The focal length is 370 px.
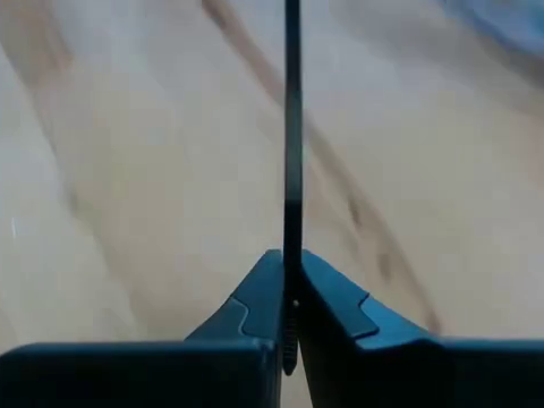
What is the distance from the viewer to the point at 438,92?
14.3 cm

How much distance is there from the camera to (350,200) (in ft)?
0.444

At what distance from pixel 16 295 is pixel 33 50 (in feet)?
0.365

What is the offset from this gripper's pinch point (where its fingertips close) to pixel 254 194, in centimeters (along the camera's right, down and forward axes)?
(-1.3, -2.2, 2.9)

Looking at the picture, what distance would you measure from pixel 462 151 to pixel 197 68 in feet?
0.360

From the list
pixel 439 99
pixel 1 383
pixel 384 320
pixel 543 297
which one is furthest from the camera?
pixel 439 99

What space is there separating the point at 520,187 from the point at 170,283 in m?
0.129

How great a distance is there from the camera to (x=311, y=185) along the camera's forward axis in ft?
0.453

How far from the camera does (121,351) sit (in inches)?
1.35

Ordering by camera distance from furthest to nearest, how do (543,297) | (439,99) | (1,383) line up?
(439,99)
(543,297)
(1,383)

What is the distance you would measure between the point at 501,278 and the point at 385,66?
88 millimetres

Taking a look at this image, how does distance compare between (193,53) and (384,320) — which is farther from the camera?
(193,53)

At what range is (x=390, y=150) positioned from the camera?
13.9 cm

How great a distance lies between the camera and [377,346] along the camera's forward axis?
0.056m

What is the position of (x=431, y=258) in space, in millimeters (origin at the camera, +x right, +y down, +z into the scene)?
(54, 19, 128)

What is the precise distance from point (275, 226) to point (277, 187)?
15mm

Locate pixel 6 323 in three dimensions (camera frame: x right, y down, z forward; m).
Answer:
(-0.100, 0.045, 0.134)

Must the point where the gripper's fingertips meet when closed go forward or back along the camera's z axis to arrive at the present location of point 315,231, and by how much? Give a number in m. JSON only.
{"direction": "forward", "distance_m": 0.024}

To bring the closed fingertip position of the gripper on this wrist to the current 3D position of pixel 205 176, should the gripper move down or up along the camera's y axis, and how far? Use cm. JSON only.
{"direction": "up", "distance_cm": 3.0}

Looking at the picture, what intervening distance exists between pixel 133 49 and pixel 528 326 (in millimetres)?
184

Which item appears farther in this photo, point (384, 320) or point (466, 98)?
point (466, 98)

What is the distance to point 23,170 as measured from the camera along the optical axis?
0.150 metres

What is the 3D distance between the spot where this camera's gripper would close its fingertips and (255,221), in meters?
0.032

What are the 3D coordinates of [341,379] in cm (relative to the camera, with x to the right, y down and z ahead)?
(1.2, 3.1, 6.4)

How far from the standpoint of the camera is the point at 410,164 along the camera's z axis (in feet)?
0.449

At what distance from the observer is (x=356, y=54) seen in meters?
0.150

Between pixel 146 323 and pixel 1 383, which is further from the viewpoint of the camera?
pixel 146 323
